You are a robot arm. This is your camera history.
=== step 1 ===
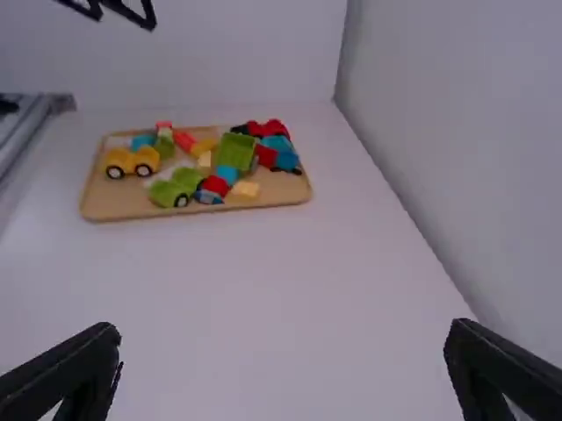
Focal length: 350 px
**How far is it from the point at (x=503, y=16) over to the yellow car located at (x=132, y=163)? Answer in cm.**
57.5 cm.

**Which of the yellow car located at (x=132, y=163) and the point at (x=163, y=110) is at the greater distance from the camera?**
The point at (x=163, y=110).

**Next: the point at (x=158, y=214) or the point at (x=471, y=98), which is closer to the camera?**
The point at (x=471, y=98).

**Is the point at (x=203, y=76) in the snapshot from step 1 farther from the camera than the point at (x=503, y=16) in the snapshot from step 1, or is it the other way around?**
The point at (x=203, y=76) in the snapshot from step 1.

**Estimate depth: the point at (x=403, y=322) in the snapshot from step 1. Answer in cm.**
43.3 cm.

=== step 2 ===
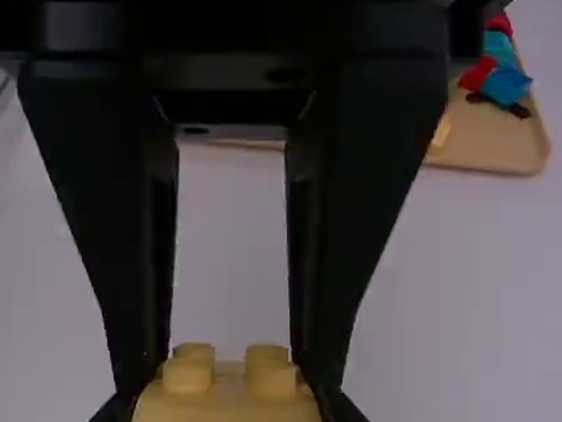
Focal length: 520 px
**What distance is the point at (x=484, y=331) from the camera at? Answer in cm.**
38.3 cm.

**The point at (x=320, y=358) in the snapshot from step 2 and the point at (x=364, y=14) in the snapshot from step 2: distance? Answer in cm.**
6.3 cm.

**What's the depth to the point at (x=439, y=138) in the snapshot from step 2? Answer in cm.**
47.7 cm.

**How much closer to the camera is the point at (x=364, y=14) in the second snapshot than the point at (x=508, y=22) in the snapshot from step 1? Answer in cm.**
30.2 cm.

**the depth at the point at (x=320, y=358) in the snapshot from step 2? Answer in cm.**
10.2 cm.

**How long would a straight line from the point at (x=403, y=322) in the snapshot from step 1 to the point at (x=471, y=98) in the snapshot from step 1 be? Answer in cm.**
30.6 cm.

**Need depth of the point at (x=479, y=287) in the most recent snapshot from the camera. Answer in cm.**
40.5 cm.

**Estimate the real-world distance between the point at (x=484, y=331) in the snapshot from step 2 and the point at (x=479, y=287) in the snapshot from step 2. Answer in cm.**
3.6 cm.

